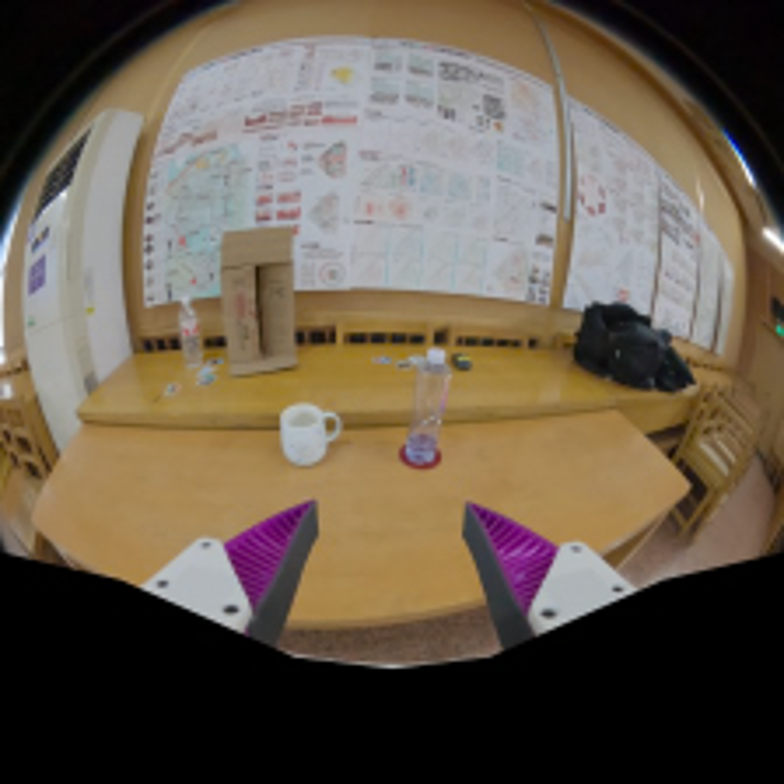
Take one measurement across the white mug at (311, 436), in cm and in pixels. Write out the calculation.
Actual size ≈ 11.7 cm
Edge pixels: (311, 404), (311, 463)
Size in the image = 463 - 404 = 59 px
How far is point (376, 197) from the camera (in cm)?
88.5
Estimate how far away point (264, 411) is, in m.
0.658
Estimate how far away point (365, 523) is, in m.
0.477
